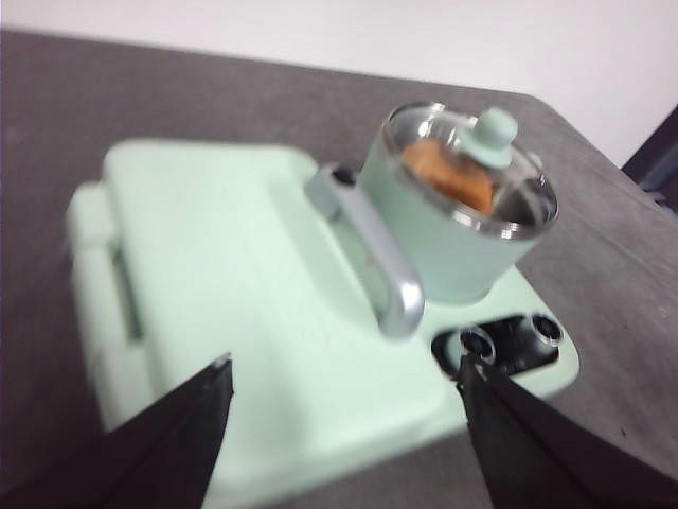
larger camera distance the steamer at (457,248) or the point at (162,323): The steamer at (457,248).
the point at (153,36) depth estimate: 605 mm.
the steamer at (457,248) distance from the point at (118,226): 225 mm.
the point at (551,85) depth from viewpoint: 1048 mm.
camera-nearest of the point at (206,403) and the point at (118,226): The point at (206,403).
